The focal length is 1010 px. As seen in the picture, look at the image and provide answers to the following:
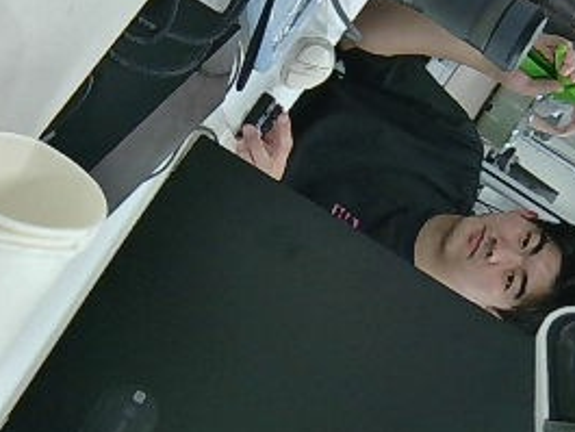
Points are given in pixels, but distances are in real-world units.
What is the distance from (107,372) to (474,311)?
0.833 feet

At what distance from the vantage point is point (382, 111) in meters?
1.604

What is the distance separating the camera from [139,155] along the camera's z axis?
71.7 centimetres

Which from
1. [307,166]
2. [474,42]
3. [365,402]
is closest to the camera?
[365,402]

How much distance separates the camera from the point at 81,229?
501 millimetres

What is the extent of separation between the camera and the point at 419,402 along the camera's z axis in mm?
654

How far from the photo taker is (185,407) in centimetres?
68.0

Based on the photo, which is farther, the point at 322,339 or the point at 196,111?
the point at 196,111

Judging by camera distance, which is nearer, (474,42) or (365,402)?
(365,402)

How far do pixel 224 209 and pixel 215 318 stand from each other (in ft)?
0.249

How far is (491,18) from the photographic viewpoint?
3.480ft

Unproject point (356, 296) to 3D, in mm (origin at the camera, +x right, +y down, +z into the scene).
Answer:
(47, 54, 675)

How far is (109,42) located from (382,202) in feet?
3.541

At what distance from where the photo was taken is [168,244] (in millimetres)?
708

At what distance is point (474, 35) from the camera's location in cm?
106.9

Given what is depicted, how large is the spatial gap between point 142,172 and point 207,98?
8.4 cm

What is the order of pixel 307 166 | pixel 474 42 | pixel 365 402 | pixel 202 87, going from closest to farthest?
pixel 365 402, pixel 202 87, pixel 474 42, pixel 307 166

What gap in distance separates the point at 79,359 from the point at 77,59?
24.2 cm

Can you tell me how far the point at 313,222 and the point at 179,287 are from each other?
103mm

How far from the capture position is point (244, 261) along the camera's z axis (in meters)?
0.695

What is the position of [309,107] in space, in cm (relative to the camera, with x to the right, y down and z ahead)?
(3.5, -16.7, 158.8)

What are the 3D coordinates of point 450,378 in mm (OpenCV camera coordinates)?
(107, 107, 654)

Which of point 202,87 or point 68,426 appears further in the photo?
point 202,87
